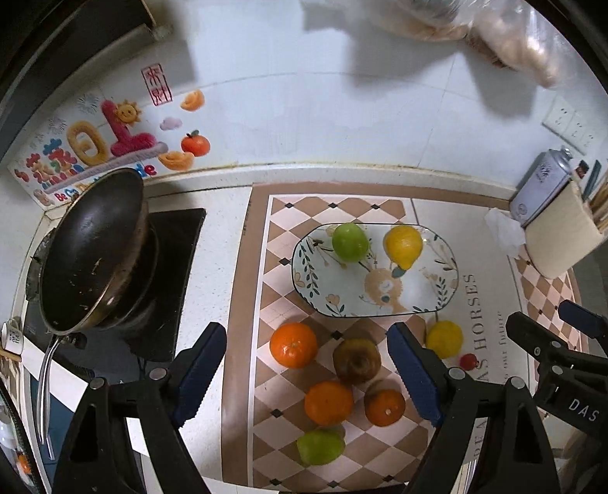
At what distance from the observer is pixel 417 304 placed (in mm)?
329

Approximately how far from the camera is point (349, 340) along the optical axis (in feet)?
0.927

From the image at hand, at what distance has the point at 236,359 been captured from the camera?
313 millimetres

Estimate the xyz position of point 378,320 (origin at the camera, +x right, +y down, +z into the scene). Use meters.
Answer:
(0.113, 0.110, 0.335)

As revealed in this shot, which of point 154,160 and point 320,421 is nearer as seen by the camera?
point 320,421

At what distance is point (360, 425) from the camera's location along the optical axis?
10.12 inches

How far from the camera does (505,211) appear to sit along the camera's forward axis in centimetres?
43.8

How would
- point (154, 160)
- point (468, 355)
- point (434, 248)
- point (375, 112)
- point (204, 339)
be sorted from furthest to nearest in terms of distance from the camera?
point (154, 160) > point (434, 248) > point (375, 112) > point (468, 355) > point (204, 339)

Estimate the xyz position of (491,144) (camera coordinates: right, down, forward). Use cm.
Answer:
(38.3, -21.8, 34.4)

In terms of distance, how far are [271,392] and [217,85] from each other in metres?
0.468

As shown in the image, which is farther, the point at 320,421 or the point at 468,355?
the point at 468,355

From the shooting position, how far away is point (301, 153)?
430mm

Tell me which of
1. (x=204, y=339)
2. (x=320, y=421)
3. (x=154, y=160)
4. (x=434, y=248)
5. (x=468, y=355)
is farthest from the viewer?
(x=154, y=160)

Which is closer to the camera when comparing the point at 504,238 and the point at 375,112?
the point at 375,112

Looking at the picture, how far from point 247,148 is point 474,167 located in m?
0.483

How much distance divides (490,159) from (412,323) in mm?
399

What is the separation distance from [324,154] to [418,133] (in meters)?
0.185

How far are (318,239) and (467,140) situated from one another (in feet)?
1.177

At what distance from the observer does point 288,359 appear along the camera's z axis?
10.78 inches

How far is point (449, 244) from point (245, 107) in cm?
44.0

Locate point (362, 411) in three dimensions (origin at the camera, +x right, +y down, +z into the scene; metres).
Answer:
(0.082, 0.229, 0.268)

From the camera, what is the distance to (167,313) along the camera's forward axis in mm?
345

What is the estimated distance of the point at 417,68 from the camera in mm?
253
